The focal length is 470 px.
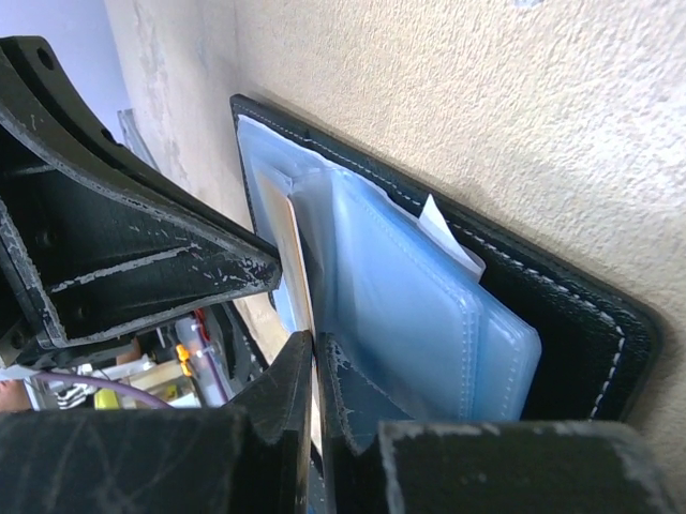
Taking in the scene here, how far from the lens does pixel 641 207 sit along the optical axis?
6.3 cm

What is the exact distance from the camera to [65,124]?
0.506ft

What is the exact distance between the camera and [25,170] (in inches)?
5.44

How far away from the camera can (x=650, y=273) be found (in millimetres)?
65

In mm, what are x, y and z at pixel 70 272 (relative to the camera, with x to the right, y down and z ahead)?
(-94, 5, 154)

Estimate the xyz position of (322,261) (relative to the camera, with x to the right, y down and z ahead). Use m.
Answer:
(-0.006, 0.001, 0.137)

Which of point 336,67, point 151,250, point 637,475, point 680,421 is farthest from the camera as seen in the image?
point 151,250

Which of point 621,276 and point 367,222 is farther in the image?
point 367,222

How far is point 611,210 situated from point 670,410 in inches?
1.20

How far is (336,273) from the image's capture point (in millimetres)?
133

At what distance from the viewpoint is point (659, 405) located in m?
0.070

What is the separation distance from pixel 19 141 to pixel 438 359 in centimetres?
13.8

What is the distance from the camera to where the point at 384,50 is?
10.1 cm

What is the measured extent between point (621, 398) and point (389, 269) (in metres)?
0.051

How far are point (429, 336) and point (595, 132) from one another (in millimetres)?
50

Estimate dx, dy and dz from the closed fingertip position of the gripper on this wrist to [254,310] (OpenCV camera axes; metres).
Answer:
(-0.047, 0.005, 0.142)

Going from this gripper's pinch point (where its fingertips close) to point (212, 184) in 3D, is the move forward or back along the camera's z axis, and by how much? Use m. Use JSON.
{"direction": "forward", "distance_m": 0.134}

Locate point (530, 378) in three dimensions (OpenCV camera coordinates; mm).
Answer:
(31, 20, 78)

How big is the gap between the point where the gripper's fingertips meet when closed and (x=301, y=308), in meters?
0.014

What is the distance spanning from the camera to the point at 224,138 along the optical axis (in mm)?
228

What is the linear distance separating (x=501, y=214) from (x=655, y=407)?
0.125 ft

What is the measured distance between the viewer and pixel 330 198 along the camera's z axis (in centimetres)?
12.5

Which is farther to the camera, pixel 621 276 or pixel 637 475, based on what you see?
pixel 621 276

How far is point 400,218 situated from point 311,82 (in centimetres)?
5.6

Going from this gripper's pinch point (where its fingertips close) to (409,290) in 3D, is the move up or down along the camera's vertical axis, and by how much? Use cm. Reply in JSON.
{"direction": "up", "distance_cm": 2.1}

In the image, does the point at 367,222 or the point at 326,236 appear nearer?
the point at 367,222

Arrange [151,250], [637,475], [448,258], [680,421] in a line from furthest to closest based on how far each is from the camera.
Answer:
1. [151,250]
2. [448,258]
3. [680,421]
4. [637,475]
